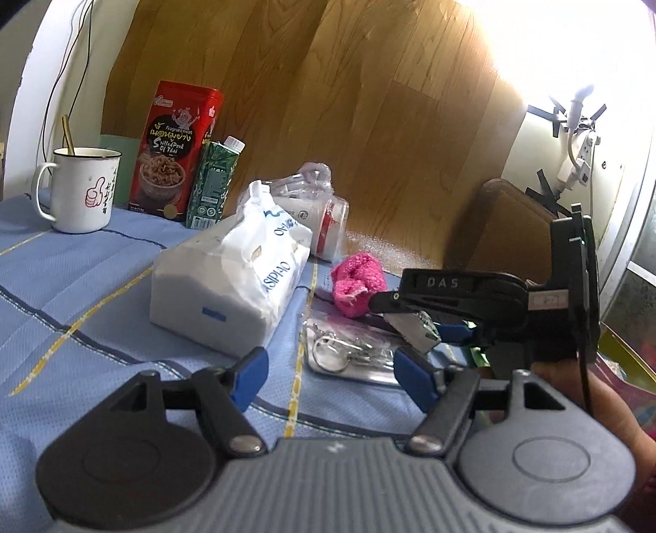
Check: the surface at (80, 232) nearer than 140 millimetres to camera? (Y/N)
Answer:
N
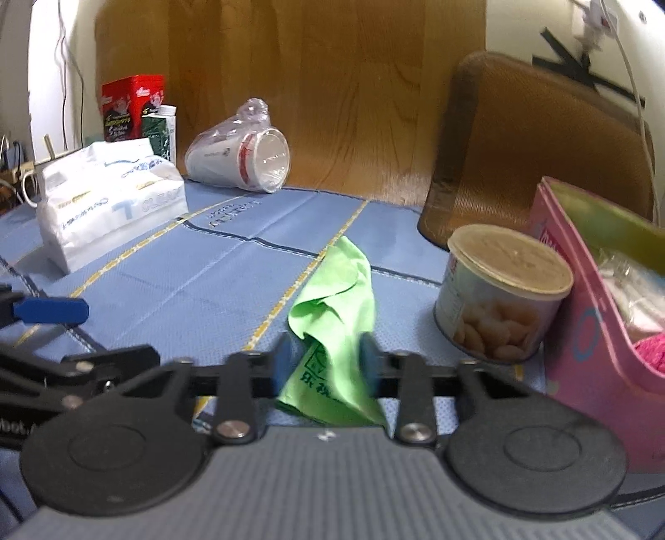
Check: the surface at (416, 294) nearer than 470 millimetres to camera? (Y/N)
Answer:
Y
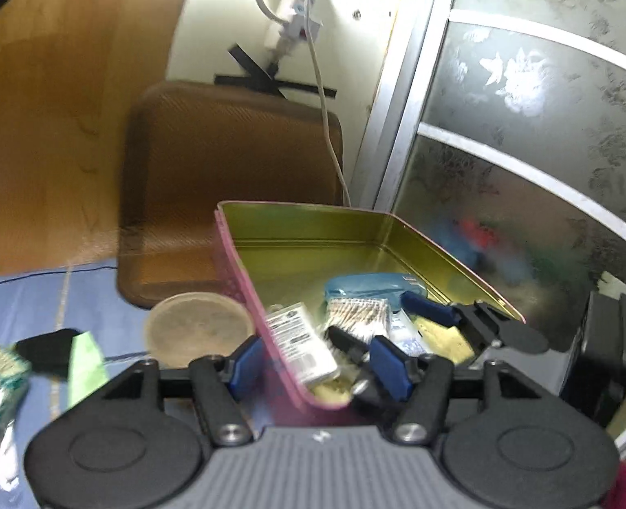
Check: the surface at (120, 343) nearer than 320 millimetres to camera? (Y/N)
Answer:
Y
